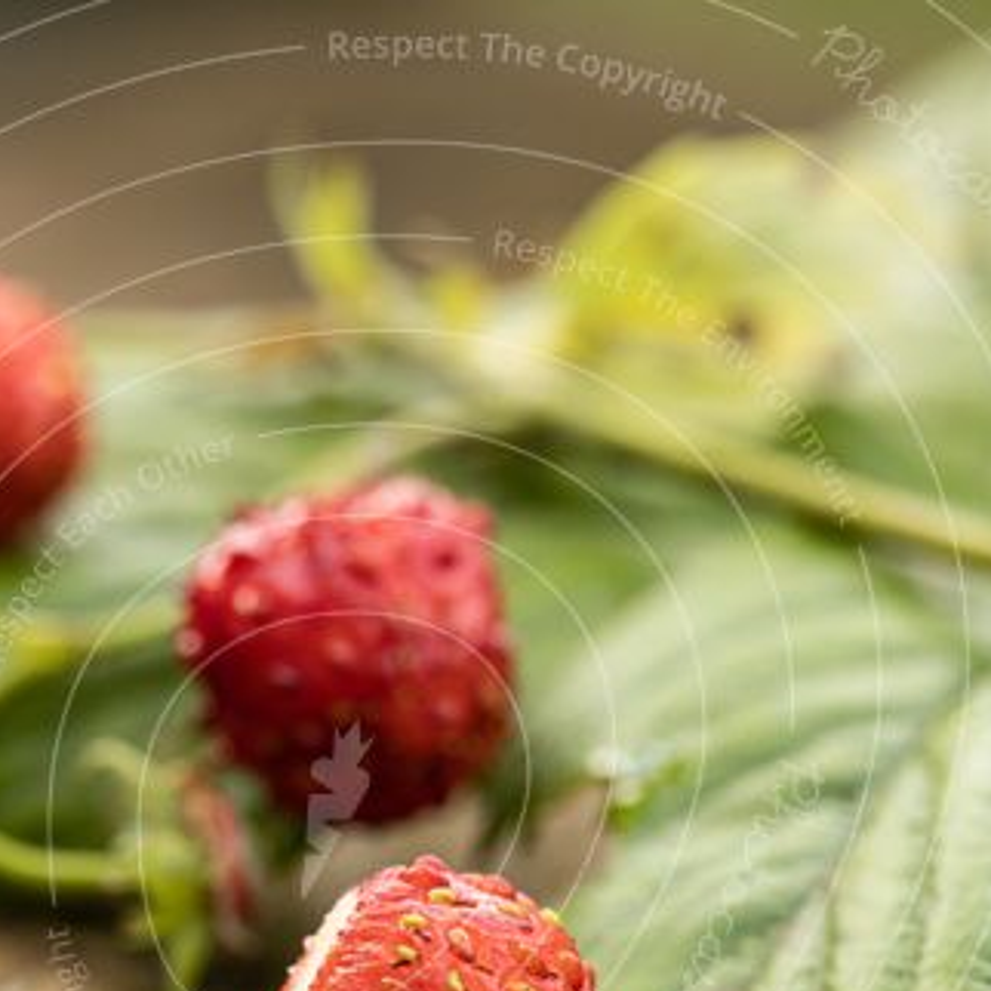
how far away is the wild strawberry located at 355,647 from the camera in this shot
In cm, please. approx. 12.8 cm
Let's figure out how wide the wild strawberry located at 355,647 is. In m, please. approx. 0.012 m
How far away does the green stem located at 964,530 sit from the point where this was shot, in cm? approx. 14.2 cm
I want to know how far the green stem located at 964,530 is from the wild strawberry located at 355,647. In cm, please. approx. 2.8 cm
